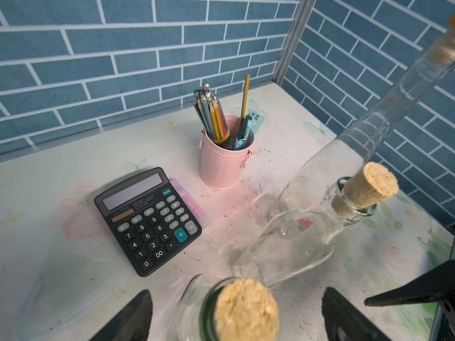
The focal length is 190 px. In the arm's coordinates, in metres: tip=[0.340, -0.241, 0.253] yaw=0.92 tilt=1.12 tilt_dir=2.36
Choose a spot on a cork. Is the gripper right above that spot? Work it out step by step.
Cork: at (246, 307)
Going straight down, the gripper lands at: (237, 290)
Gap right in the image ≈ -0.004 m
Gap up in the image ≈ -0.009 m
Image right, in the arm's axes = (cos(yaw), sin(yaw)) = (cos(0.92), sin(0.92)) = (0.606, 0.796)
Image up, in the arm's axes = (-sin(yaw), cos(yaw)) = (-0.796, 0.606)
Move = gap right × image right + gap up × image up = -0.004 × (0.606, 0.796) + (-0.009) × (-0.796, 0.606) = (0.005, -0.009) m
New position = tip + move = (0.340, -0.241) + (0.005, -0.009) = (0.345, -0.250) m
Length of the move = √(0.005² + (-0.009)²) = 0.010 m
Lined up (within 0.02 m)? 0.010 < 0.02, so yes
